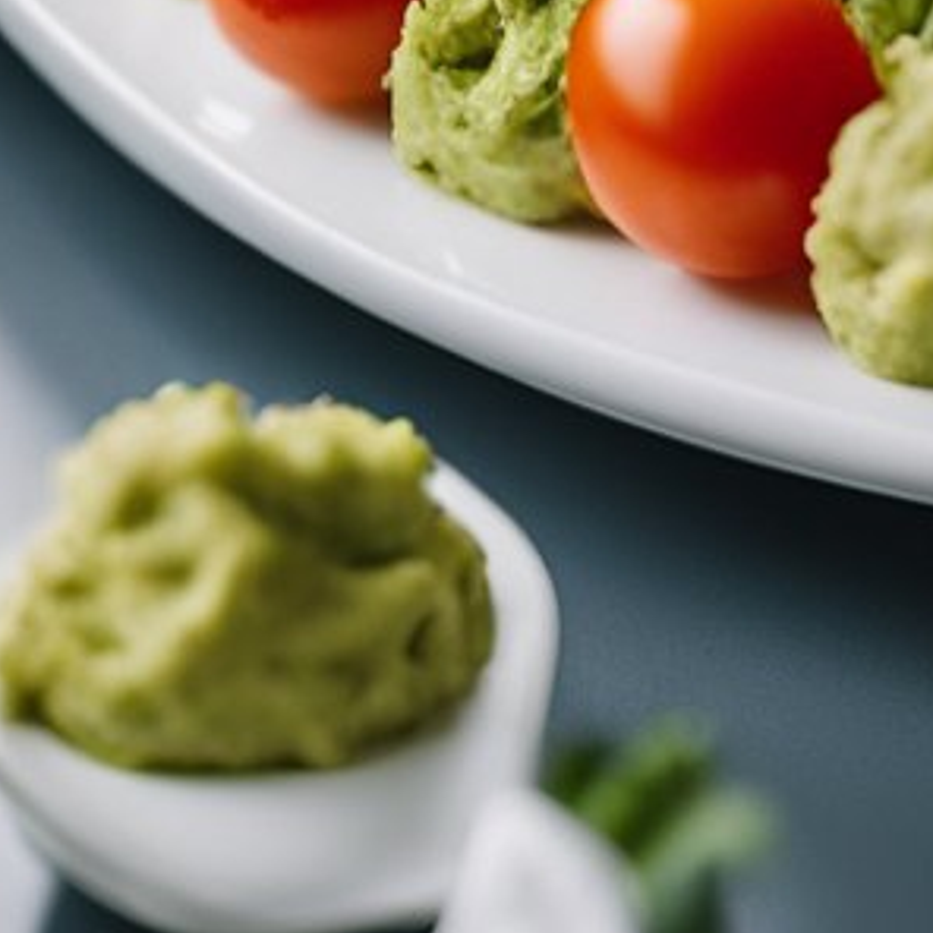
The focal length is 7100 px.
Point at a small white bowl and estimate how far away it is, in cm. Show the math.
Position in the image: (278, 817)
Endpoints: (29, 833), (540, 735)
Size in pixels = √((540 − 29)² + (833 − 735)²) = 520 px
Actual size ≈ 4.6 cm
Distance from the camera = focal length × actual size ÷ size in pixels = 7100 × 4.6 ÷ 520 = 62.8 cm
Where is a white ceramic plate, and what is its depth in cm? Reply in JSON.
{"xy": [584, 291], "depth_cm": 68.9}
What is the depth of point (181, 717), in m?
0.627
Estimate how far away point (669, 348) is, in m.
0.679
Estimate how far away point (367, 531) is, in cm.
63.4
